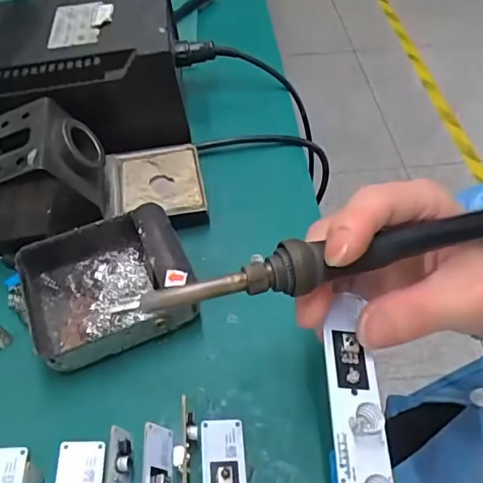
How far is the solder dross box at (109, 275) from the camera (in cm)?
28.9
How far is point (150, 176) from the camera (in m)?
0.350
